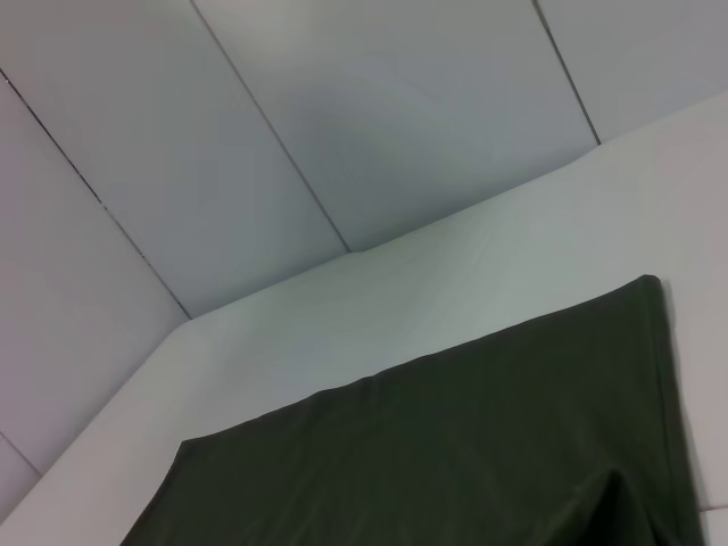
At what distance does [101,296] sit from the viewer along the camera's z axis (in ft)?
3.799

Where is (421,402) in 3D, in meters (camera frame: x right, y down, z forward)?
(0.044, 0.108, 0.588)

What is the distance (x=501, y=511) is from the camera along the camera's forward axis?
429 millimetres

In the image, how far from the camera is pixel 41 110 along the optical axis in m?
1.129

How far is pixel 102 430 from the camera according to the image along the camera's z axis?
100.0 cm

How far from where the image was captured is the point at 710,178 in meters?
0.646

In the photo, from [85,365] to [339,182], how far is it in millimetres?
503

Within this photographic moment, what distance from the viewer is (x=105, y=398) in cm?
111.2

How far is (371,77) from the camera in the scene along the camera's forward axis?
2.903ft

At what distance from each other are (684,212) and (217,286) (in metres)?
0.808

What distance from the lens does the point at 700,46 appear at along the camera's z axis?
75.6 centimetres

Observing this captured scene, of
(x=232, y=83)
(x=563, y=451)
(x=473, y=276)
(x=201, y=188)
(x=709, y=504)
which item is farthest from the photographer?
(x=201, y=188)

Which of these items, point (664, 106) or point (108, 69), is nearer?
point (664, 106)

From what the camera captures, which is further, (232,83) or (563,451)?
(232,83)

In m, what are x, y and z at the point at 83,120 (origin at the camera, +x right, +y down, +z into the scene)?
(-0.457, -0.248, 1.109)

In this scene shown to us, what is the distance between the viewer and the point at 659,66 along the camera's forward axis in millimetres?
780

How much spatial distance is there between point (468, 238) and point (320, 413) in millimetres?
304

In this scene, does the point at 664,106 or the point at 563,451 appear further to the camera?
the point at 664,106

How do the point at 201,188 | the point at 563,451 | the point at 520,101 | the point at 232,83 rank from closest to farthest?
the point at 563,451
the point at 520,101
the point at 232,83
the point at 201,188

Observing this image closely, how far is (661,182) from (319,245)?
1.743 feet

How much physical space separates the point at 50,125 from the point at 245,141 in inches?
14.43

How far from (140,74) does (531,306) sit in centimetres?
70.1

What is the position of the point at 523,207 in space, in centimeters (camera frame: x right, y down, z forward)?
(18.5, -8.2, 83.3)
